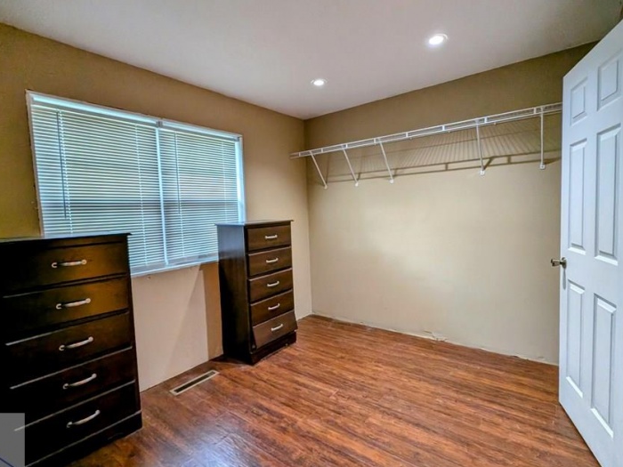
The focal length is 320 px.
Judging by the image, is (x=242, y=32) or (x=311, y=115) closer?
(x=242, y=32)

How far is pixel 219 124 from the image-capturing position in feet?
9.48

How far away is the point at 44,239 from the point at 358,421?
2008 millimetres

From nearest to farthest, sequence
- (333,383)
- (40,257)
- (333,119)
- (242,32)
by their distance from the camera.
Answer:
(40,257) < (242,32) < (333,383) < (333,119)

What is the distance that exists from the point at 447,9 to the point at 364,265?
7.83ft

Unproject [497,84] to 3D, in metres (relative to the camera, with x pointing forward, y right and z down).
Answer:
(2.66, 1.52, -1.21)

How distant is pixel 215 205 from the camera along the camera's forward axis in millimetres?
2924

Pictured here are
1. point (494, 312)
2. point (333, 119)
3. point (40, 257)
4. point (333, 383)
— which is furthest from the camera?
point (333, 119)

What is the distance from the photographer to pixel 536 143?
2548mm

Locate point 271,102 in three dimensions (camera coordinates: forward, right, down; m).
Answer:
(3.19, -0.41, -1.32)

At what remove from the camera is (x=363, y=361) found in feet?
9.01

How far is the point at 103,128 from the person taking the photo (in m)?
2.14

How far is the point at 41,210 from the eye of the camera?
6.11 feet

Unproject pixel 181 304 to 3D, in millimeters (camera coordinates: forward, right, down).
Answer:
(2572, -1081, 589)

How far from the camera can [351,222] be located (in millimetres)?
3610

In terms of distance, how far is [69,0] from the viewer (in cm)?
154

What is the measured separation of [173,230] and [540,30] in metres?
2.94

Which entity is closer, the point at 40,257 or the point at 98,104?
the point at 40,257

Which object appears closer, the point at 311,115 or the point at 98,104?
the point at 98,104

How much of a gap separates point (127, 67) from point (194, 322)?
2.04 meters

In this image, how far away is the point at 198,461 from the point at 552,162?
3110 mm

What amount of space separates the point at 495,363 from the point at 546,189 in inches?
56.9

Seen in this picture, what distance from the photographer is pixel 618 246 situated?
1.45 m
